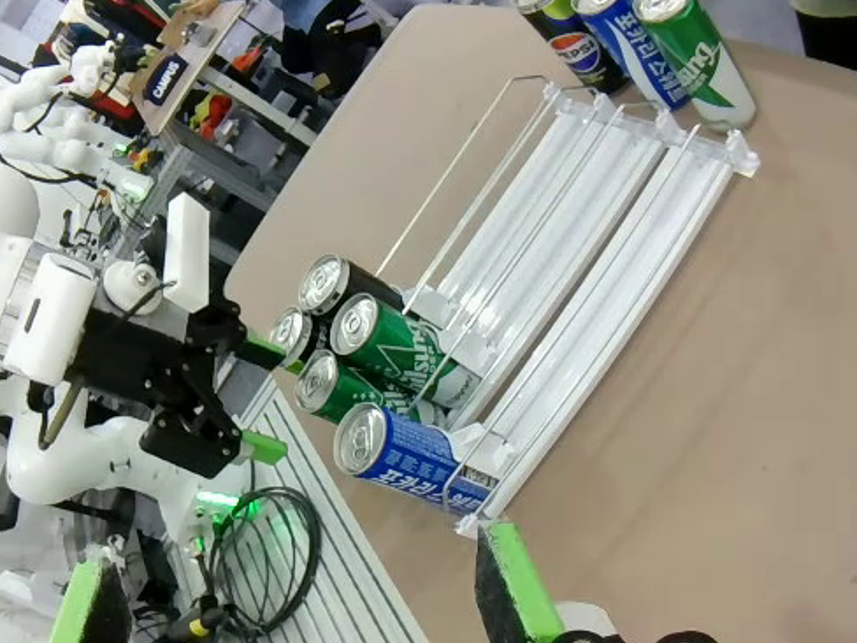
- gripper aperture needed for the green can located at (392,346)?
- 5.1 centimeters
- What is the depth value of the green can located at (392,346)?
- 48.3 centimeters
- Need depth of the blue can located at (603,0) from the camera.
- 41.4 centimeters
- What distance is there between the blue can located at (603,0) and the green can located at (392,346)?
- 33.2 centimeters
